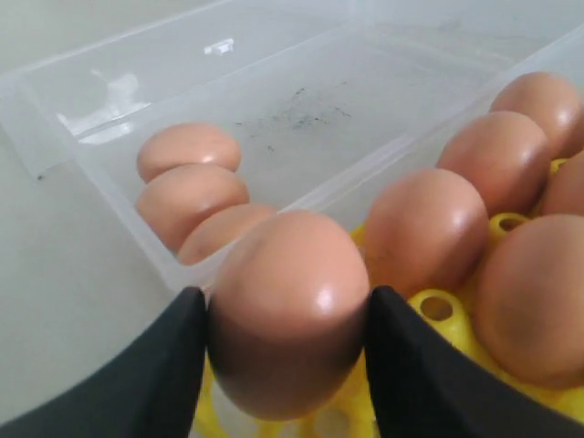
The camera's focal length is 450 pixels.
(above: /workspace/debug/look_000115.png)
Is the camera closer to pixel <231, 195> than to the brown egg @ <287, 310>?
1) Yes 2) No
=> 2
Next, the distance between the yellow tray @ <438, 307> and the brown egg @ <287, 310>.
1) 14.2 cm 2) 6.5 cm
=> 2
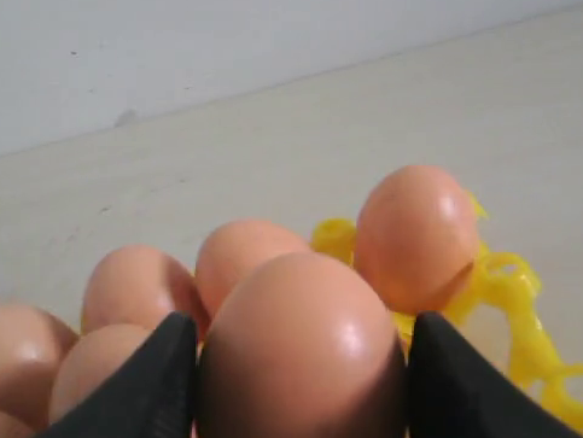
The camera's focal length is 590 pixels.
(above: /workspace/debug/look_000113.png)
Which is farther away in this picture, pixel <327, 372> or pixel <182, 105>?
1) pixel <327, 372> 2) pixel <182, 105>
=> 2
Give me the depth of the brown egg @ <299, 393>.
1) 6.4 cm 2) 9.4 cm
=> 2
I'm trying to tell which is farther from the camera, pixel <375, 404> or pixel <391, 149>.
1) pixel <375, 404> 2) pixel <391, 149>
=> 2
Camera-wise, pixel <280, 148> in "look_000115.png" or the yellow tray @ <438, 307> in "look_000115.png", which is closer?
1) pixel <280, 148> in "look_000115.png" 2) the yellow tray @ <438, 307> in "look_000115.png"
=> 2
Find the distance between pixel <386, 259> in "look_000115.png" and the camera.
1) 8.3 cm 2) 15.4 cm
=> 2
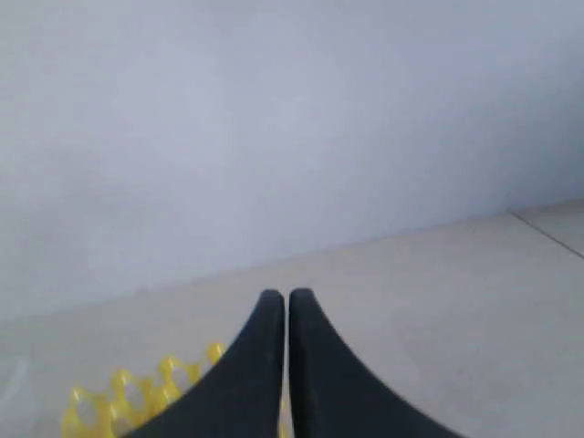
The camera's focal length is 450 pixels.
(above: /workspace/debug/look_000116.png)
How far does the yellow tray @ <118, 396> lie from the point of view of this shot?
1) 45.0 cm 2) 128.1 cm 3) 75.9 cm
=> 1
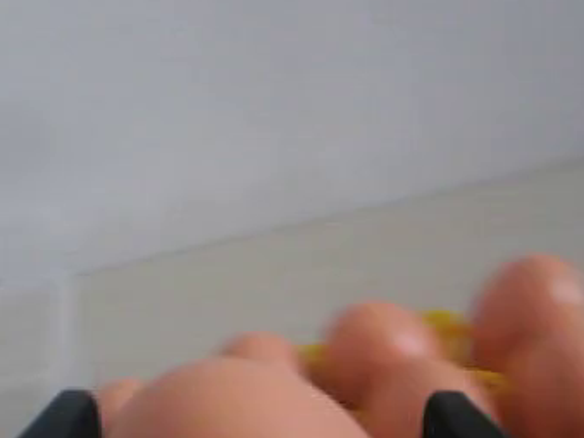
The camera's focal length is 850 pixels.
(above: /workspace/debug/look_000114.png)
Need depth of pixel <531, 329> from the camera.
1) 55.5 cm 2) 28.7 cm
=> 2
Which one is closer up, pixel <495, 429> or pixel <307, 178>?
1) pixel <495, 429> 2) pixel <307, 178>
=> 1
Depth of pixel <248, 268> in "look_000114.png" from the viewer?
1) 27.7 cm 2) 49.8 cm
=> 2
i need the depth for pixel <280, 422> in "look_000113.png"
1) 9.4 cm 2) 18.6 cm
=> 1
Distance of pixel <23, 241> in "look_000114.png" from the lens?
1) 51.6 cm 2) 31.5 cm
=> 1
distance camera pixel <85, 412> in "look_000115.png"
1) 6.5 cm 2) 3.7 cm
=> 1
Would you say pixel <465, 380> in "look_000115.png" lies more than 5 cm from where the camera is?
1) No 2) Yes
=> 2
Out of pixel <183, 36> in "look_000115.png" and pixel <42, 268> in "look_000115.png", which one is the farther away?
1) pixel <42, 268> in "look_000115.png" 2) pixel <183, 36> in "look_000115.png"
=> 2
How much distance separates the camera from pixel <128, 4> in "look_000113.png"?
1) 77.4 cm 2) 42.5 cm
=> 2
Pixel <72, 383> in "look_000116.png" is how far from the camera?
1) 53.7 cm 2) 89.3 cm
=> 1
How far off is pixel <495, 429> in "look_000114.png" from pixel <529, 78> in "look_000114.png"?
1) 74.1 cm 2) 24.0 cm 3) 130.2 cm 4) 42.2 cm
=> 4
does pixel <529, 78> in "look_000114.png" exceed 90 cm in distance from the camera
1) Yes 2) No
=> 2
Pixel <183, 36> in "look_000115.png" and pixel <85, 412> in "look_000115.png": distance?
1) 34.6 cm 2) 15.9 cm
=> 1
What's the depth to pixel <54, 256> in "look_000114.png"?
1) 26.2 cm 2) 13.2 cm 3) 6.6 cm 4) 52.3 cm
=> 4
